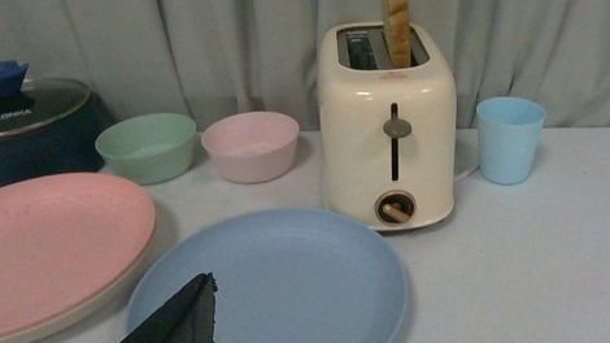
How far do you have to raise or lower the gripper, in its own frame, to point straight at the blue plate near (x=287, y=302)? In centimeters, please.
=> down: 25.7 centimeters
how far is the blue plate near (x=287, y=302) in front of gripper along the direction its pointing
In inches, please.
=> 9.7 inches
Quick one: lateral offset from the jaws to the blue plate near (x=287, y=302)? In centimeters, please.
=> left: 7.4 centimeters
